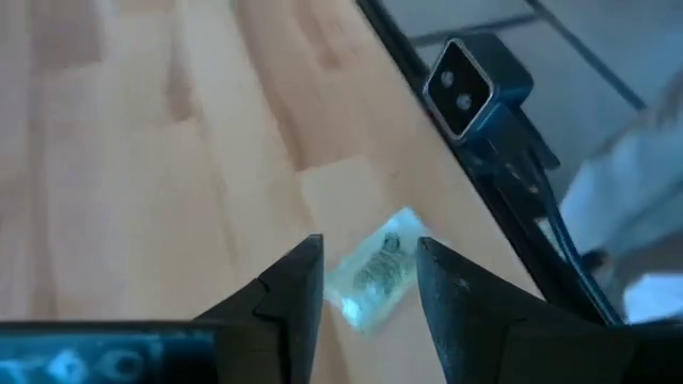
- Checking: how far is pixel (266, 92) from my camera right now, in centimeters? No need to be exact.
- Depth: 22 cm.
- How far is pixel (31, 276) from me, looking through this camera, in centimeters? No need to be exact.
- Roughly 16 cm.
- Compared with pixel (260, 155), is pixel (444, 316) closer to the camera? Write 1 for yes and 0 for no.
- 1
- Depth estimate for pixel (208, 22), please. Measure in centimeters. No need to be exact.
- The camera is 25 cm from pixel (208, 22).
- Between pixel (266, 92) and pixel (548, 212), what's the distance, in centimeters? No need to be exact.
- Somewhere around 18 cm.
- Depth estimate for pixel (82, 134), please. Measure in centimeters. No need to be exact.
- Roughly 19 cm.
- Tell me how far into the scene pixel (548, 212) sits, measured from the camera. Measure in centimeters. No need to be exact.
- Close to 19 cm.
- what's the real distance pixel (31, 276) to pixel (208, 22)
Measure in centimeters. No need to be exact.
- Looks like 19 cm.
